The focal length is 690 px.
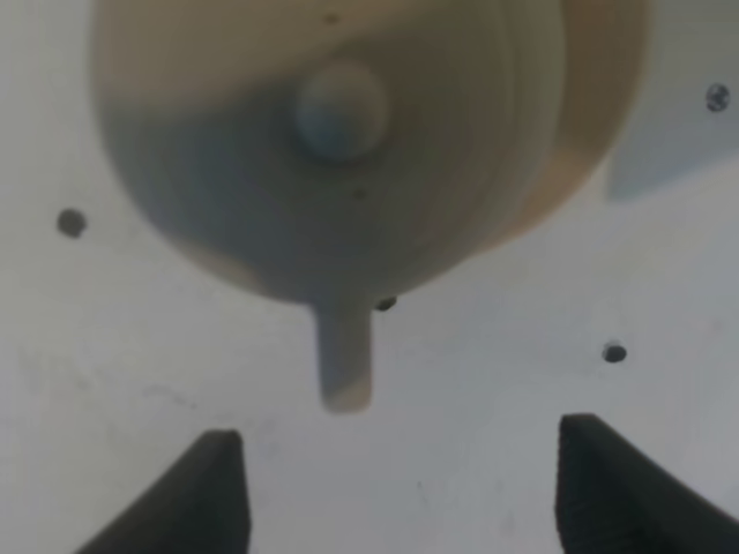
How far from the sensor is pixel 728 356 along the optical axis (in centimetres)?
19.1

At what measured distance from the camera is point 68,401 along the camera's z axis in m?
0.213

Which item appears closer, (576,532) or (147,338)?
(576,532)

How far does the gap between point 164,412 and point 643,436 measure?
5.53 inches

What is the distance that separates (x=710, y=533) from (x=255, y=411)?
0.147 metres

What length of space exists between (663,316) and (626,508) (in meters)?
0.110

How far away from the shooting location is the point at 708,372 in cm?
19.3

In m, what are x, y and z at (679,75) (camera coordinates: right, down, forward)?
(0.073, -0.048, 0.165)

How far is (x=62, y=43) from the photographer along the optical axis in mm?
174

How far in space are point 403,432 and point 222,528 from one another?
4.28 inches

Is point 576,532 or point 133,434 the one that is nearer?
point 576,532

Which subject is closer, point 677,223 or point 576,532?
point 576,532

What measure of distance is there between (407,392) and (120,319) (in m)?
0.085

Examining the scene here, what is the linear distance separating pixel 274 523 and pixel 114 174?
11.9 cm

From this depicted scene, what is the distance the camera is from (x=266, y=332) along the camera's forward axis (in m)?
0.197

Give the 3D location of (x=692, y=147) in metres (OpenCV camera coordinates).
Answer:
(0.079, -0.033, 0.171)

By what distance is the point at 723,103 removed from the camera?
16.6cm

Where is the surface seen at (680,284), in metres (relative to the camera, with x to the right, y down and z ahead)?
(0.082, 0.001, 0.184)

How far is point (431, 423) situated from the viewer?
0.672ft

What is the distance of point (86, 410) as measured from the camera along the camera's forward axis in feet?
0.700

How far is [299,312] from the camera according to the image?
0.193 metres
